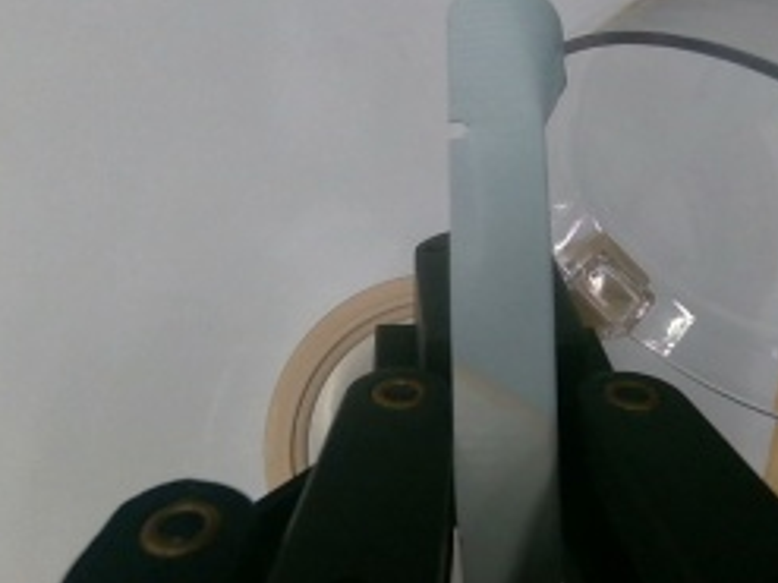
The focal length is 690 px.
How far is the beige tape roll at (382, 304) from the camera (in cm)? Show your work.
Real size ≈ 4.8 cm
Edge pixels: (266, 457), (390, 282)
Size in the image = √((390 - 266)² + (457 - 282)²) = 214 px
Distance from the camera = focal length × real size / size in the image = 690 × 4.8 / 214 = 15.5 cm
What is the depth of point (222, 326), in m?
0.24
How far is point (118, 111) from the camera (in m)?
0.25
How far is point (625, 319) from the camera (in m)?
0.14
